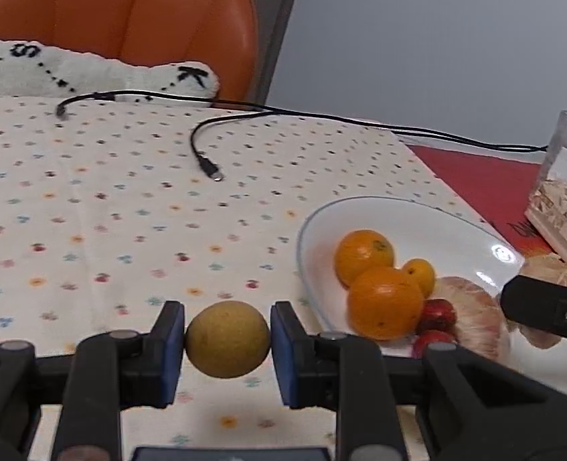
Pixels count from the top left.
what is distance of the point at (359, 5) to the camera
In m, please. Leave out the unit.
1.41

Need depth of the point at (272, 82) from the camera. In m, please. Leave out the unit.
1.89

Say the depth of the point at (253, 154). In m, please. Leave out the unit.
0.46

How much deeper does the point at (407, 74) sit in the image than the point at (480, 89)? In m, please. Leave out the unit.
0.21

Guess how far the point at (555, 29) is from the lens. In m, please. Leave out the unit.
0.86

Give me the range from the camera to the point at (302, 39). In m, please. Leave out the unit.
1.70

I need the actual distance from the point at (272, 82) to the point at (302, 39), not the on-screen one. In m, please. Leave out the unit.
0.25

